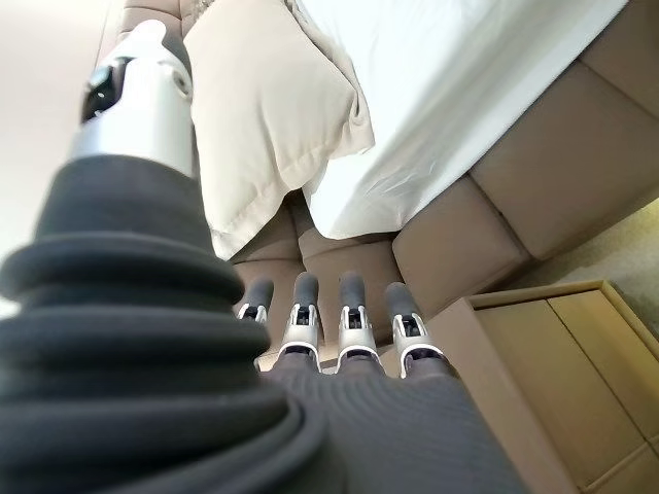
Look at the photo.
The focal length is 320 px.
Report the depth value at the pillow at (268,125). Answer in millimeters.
597 millimeters
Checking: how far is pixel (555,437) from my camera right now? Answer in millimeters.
320 millimeters
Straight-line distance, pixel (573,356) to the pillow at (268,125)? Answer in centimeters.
55.5 centimeters
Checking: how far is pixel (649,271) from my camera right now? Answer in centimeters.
50.1 centimeters
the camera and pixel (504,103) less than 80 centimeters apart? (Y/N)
Y
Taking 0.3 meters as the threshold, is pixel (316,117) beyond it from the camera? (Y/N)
Y
